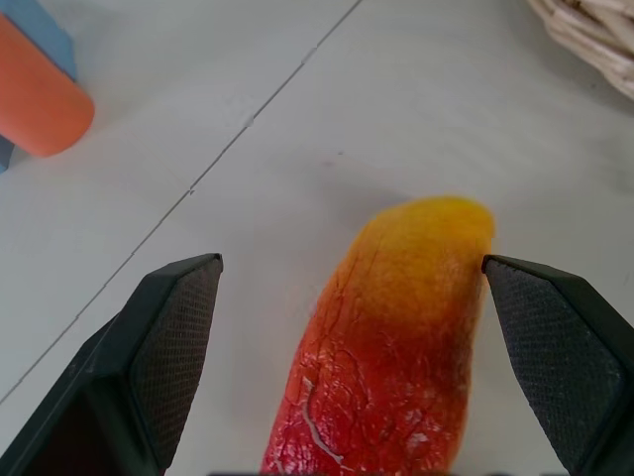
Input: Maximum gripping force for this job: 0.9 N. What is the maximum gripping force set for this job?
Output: The maximum gripping force is 0.9 N.
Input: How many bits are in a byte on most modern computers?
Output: Eight bits
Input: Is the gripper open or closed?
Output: The gripper is open.
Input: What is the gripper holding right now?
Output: Nothing
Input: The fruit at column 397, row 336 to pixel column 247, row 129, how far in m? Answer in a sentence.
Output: I'd say 0.143 metres.
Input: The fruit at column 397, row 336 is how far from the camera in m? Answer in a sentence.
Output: It's 0.092 metres away.
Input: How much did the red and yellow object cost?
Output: I can't tell its price from the photo.
